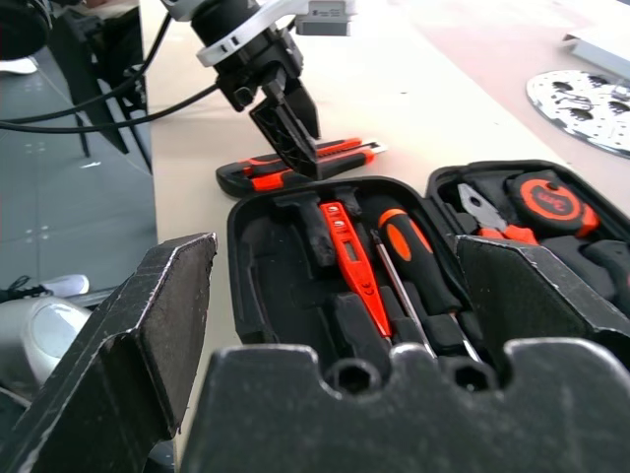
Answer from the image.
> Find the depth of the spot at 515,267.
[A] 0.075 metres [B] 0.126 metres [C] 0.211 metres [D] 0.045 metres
[A]
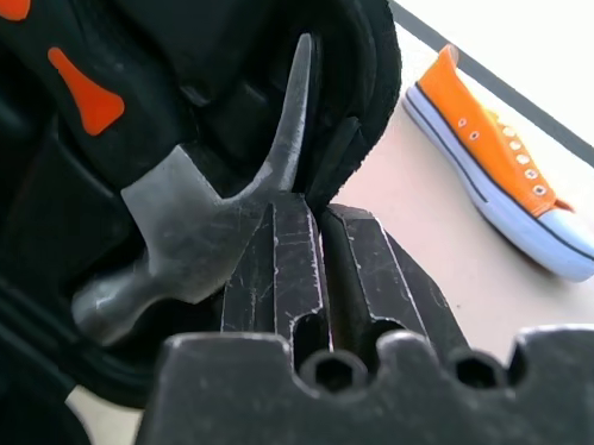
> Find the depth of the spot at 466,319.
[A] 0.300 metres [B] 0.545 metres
[A]
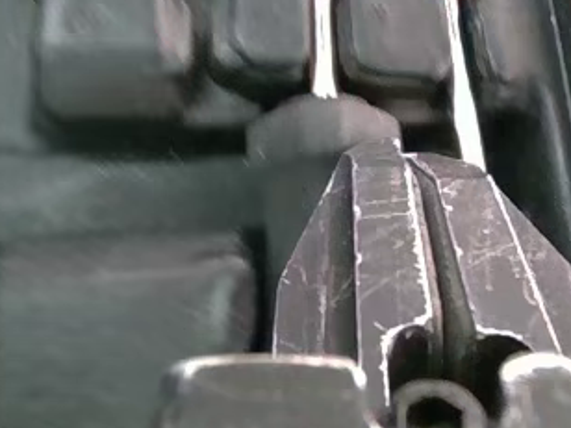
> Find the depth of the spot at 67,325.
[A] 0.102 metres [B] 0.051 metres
[A]
